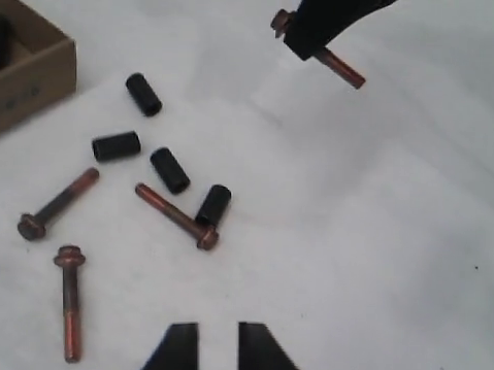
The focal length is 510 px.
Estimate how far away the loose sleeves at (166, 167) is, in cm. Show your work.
Physical size ~ 3.8 cm
Edge pixels: (155, 152), (184, 191)
Apparent size = sqrt((184 - 155)**2 + (191 - 152)**2) = 49 px
Depth = focal length * physical size / apparent size = 510 * 3.8 / 49 = 39.6 cm
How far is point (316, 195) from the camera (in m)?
0.43
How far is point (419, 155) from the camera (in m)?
0.48
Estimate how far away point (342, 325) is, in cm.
37.5
